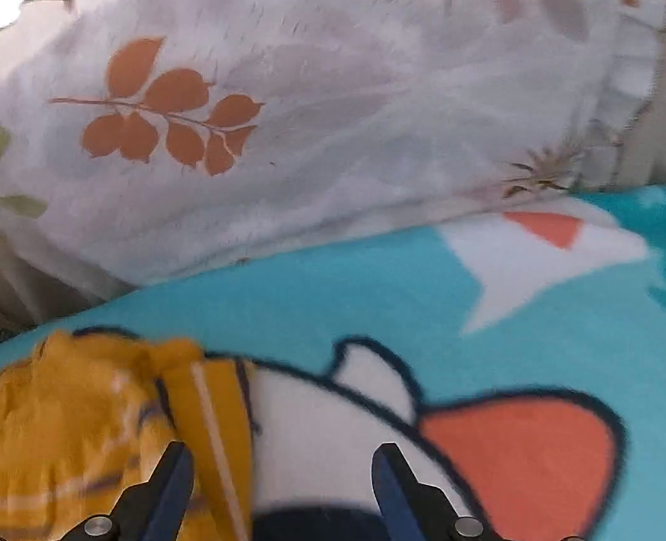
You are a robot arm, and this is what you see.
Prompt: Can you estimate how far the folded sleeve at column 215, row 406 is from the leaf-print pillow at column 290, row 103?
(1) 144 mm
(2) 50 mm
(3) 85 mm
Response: 1

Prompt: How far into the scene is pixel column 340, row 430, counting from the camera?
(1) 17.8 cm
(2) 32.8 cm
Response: 1

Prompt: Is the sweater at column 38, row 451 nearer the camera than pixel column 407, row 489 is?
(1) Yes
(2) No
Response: 2

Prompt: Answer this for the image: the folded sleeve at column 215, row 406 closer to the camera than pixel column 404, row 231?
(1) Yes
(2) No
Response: 1

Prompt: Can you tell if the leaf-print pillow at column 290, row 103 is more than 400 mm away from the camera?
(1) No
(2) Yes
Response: 1

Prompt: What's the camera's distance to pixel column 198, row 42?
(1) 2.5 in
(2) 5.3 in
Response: 2

